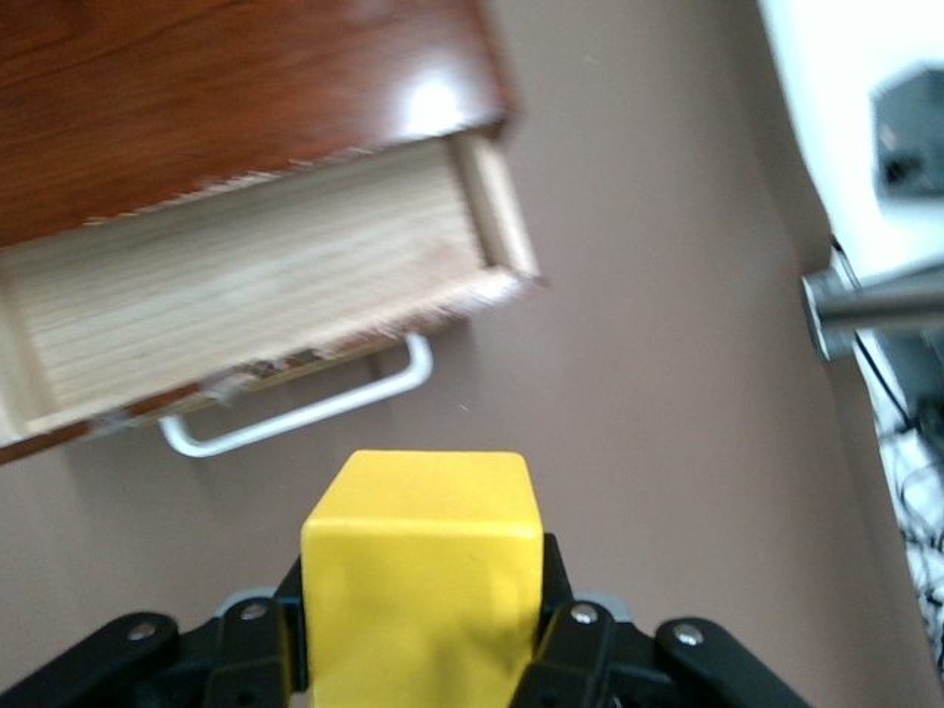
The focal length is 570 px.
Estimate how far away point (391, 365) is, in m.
0.524
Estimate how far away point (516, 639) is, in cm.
12.5
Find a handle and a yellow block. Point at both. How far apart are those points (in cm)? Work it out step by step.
Handle: at (198, 450), depth ≈ 37.3 cm
Yellow block: at (424, 542), depth ≈ 12.2 cm
Difference across the image ≈ 17.2 cm
Depth difference = 37.3 - 12.2 = 25.1 cm
Distance = sqrt(difference across the image^2 + depth difference^2) = sqrt(17.2^2 + 25.1^2) = 30.4 cm
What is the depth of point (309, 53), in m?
0.312
